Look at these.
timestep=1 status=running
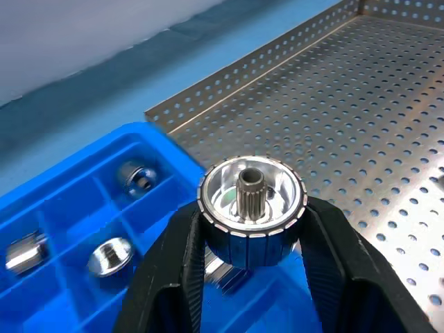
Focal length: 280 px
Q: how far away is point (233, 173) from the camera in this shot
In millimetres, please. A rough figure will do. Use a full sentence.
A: In this image, the depth of point (233, 173) is roughly 97 mm.
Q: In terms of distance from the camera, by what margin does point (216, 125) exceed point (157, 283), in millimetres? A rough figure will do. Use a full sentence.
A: Along the viewing axis, point (216, 125) lies beyond point (157, 283) by 253 mm.
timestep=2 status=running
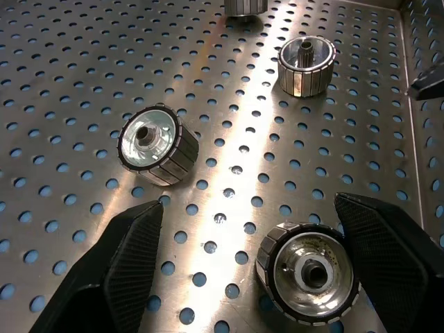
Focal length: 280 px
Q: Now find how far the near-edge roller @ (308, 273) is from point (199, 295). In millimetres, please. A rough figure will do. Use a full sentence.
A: As the crow flies, point (199, 295) to the near-edge roller @ (308, 273) is 47 mm.
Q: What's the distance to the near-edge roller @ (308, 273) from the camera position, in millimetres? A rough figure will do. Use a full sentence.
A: Measured from the camera, the near-edge roller @ (308, 273) is 93 mm away.
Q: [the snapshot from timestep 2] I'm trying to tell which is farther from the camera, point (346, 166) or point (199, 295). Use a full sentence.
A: Ranking point (346, 166) and point (199, 295) by depth, the farther comes out as point (346, 166).
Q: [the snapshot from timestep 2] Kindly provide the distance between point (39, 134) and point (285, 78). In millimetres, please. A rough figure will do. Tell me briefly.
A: Point (39, 134) and point (285, 78) are 151 mm apart.
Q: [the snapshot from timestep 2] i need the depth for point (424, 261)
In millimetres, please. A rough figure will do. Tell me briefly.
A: Point (424, 261) sits 60 mm from the camera.
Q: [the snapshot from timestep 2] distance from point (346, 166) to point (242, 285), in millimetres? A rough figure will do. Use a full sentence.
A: Taking depth into account, point (346, 166) and point (242, 285) are 88 mm apart.
